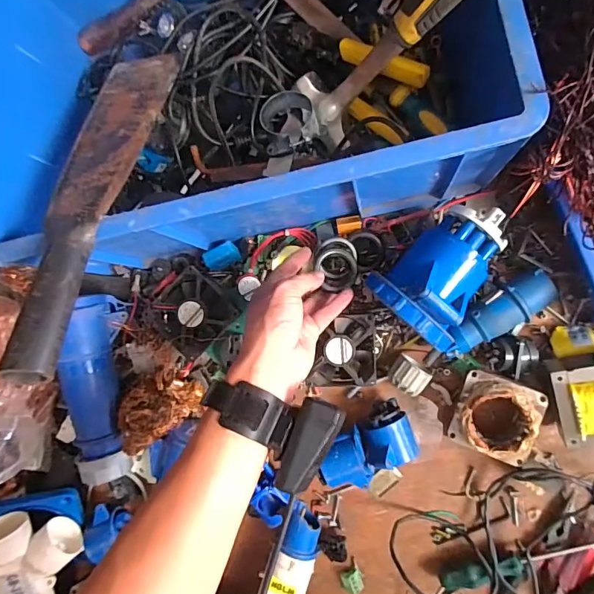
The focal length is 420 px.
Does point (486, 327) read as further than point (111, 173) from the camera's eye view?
Yes

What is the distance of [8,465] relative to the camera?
38.3cm

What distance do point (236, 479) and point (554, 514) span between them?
36.4 cm

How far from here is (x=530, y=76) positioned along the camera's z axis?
0.939 feet

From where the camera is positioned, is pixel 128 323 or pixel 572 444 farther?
pixel 128 323

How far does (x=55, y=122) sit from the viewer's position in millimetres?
491

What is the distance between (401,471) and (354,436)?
8.6 centimetres

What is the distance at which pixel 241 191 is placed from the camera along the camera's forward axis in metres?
0.329

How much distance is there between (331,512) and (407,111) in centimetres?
45.4

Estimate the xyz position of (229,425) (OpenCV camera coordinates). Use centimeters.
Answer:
(-4.8, 9.2, 31.1)

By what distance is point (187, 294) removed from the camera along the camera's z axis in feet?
1.625

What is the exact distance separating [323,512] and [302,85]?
1.585 ft

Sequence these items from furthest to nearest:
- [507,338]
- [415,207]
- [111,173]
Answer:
[415,207]
[507,338]
[111,173]

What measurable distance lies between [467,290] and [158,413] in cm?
35.6

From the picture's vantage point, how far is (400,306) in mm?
378

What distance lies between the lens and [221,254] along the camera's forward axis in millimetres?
479

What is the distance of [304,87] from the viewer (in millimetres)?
446

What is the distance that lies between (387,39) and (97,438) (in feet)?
1.649

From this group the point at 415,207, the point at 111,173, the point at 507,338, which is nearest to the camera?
the point at 111,173

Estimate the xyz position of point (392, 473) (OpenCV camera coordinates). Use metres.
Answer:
(0.111, 0.202, 0.488)

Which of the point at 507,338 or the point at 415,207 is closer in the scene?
the point at 507,338

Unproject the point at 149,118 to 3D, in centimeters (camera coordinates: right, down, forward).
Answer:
(-14.1, -17.2, 40.8)

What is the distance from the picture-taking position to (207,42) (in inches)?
17.60
